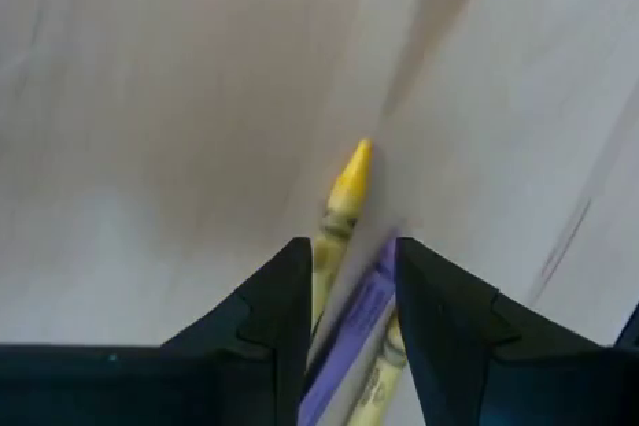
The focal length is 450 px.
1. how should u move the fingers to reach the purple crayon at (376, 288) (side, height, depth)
6 mm right, 13 mm down, 7 mm forward
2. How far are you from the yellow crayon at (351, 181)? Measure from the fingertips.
20 mm
